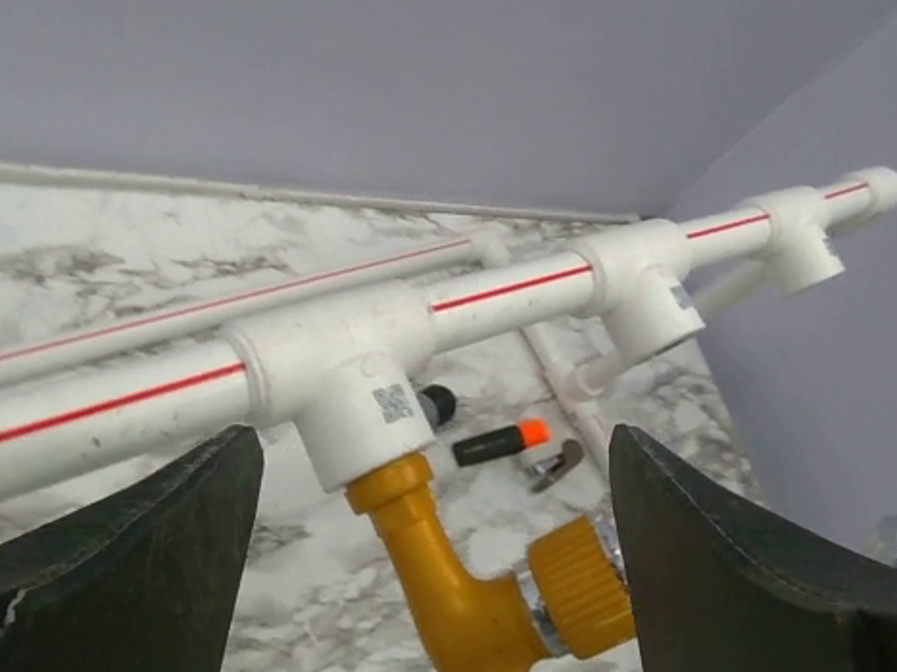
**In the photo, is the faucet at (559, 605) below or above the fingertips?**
below

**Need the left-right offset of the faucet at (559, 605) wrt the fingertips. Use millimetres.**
32 right

